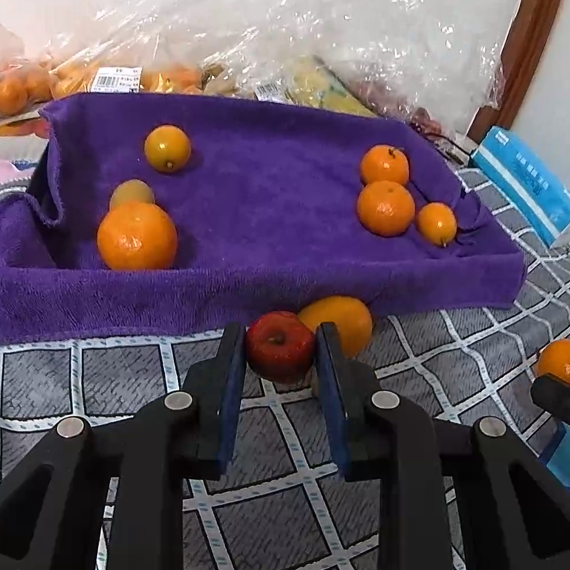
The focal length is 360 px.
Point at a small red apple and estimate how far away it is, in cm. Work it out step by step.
Location: (280, 350)
Opposite edges: (280, 310), (280, 384)
Span in the image = 384 - 310 = 74 px
Actual span ≈ 2.4 cm
Distance from the camera = focal length * actual span / span in the image = 360 * 2.4 / 74 = 11.7 cm
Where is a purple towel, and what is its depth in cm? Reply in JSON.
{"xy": [263, 199], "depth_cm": 25.0}
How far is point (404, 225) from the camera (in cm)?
24.4
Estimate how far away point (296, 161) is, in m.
0.302
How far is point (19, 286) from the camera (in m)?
0.115
